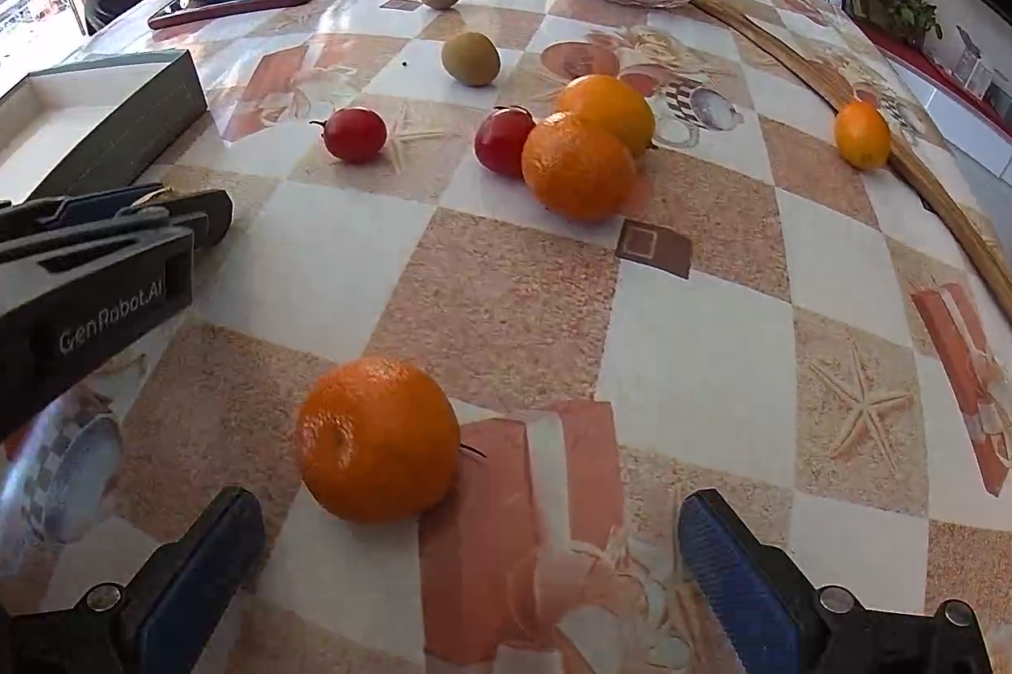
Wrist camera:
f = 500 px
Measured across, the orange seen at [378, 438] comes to 3 centimeters.
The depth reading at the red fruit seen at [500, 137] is 16 centimeters.
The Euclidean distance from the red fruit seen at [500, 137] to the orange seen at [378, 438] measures 12 centimeters.
